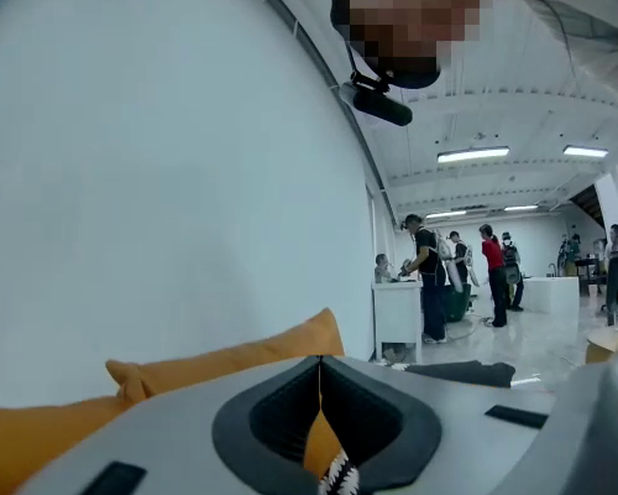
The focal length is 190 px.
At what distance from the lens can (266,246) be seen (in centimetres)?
62.1

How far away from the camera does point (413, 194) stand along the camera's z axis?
4414 millimetres

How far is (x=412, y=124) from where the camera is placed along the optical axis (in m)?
2.20

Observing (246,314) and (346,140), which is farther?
(346,140)

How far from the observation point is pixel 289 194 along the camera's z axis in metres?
0.79

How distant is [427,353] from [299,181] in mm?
2382

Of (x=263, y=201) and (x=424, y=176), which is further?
(x=424, y=176)

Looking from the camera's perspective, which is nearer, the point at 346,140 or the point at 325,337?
the point at 325,337

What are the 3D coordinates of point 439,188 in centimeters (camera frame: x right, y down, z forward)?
(321.0, -152.0, 396.9)

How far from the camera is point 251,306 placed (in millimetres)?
523

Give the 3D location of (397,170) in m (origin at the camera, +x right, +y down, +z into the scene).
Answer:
(1.751, -1.582, 3.407)

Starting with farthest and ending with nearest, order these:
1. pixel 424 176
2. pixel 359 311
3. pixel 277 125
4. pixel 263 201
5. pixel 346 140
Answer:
pixel 424 176 > pixel 346 140 > pixel 359 311 > pixel 277 125 > pixel 263 201

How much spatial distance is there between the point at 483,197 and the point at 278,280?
6.33 meters

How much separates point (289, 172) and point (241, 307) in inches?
23.83

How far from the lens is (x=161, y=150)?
1.126 ft

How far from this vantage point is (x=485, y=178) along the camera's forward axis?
323.6cm

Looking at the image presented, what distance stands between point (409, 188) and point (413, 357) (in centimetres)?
382.4

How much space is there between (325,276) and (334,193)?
2.019ft

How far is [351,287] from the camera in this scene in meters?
1.35

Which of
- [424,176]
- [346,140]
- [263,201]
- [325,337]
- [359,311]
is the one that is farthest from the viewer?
[424,176]

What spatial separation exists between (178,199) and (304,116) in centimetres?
99.2

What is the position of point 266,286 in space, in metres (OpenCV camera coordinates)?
(-0.139, 0.126, 0.592)

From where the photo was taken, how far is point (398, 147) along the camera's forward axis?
274.8 centimetres
